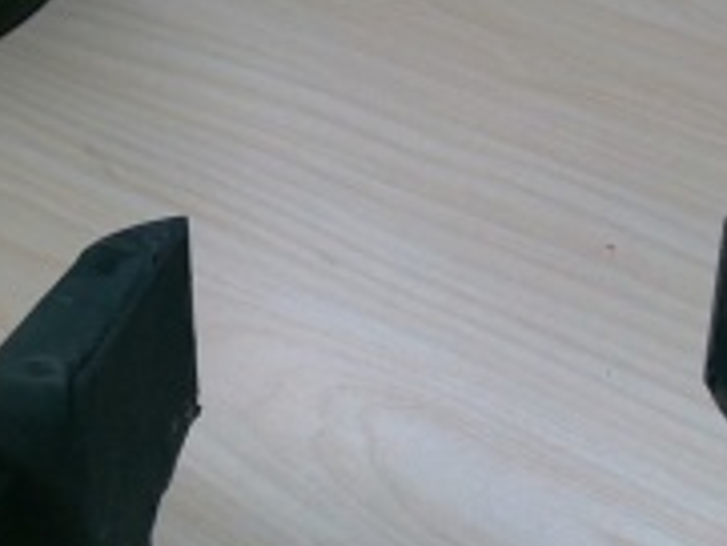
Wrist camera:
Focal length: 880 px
- When you look at this photo, can you tell me which of the two, the spot at pixel <222, 154> or the spot at pixel <435, 375>, is positioned farther away from the camera that took it?
- the spot at pixel <222, 154>
- Between the spot at pixel <102, 78> and the spot at pixel <435, 375>, how far is it? (in cm)
- 17.6 centimetres
- What's the z-distance of the spot at pixel <371, 315> from the camera? (in cm)
- 26.2 centimetres
- What's farther from the viewpoint: the spot at pixel <584, 254> or the spot at pixel <335, 535>?
- the spot at pixel <584, 254>
- Report the depth value at the spot at pixel <102, 78>. (in cm)
- 32.8 centimetres
